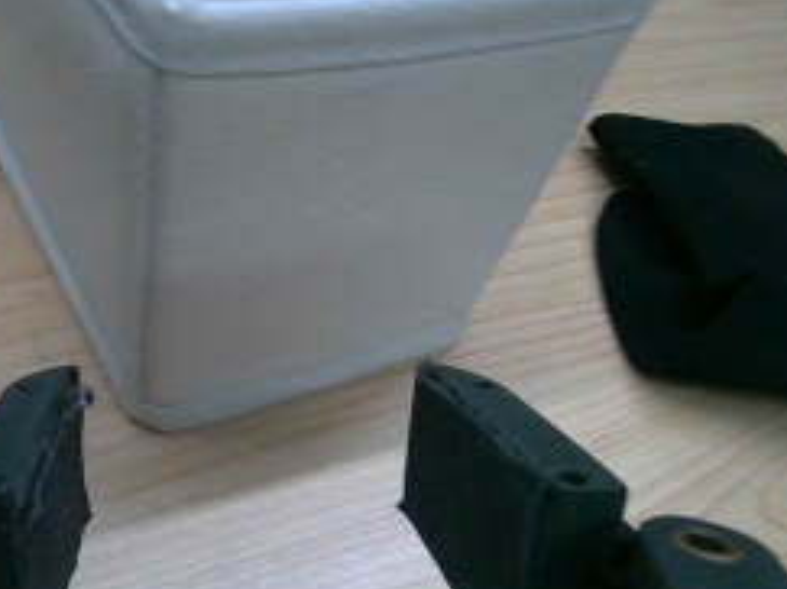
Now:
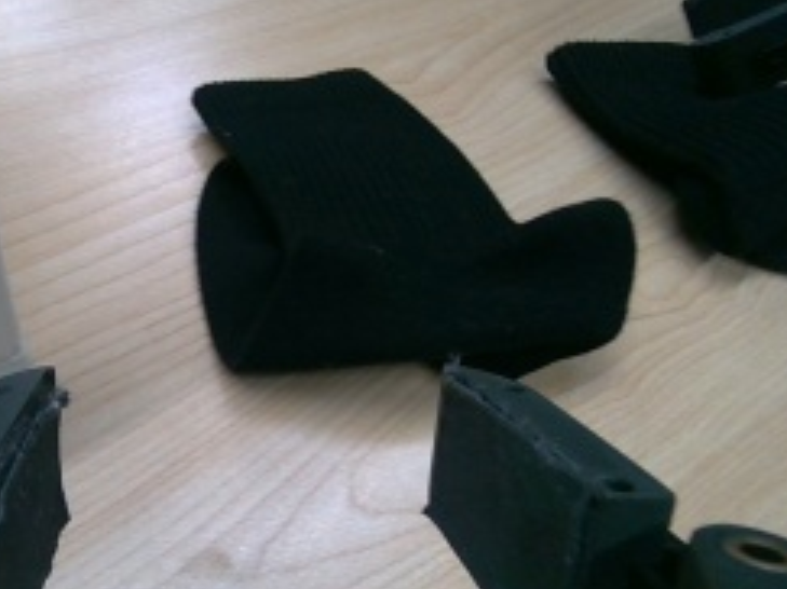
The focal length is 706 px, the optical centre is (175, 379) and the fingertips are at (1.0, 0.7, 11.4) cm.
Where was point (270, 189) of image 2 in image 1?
[686, 221]
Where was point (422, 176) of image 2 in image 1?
out of view
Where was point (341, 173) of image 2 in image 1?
[752, 219]
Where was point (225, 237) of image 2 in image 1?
[627, 256]
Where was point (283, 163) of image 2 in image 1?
[698, 200]
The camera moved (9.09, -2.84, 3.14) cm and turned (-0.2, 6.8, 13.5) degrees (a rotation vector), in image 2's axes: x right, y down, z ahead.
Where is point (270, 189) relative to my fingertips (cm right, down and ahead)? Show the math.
Same point in image 1: (686, 221)
Lens distortion: small
With the camera's turn undone = (686, 221) rotated by (0.2, -6.8, -13.5) degrees = (523, 132)
Shift in x = 523 - 270 = 253 px
Pixels from centre = 523 - 175 = 348 px
Depth = (focal length * move right - pixels from centre * move ahead) / shift = (706 * 9.09 - 348 * 3.14) / 253 = (6417.54 - 1092.72) / 253 = 5324.82 / 253 = 21.0 cm
Right of the camera = (x - centre x) * depth / focal length = (270 - 175) * 21.0 / 706 = 2.8 cm
Down from the camera = (y - centre y) * depth / focal length = (189 - 379) * 21.0 / 706 = -5.7 cm
From the fingertips = (right, down, depth) - fingertips = (2.8, -5.7, 21.0) - (1.0, 0.7, 11.4) = (1.8, -6.4, 9.6) cm
Would closing now pinch that exact spot? no
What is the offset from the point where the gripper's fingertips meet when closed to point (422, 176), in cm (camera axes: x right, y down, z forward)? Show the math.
Same point in image 1: out of view, so can't triangulate
Depth by eye: about 21.7 cm
Right of the camera = (x - centre x) * depth / focal length = (422 - 175) * 21.7 / 706 = 7.6 cm
Down from the camera = (y - centre y) * depth / focal length = (176 - 379) * 21.7 / 706 = -6.2 cm
From the fingertips = (right, down, depth) - fingertips = (7.6, -6.2, 21.7) - (1.0, 0.7, 11.4) = (6.6, -6.9, 10.3) cm
Would closing now pinch that exact spot? no
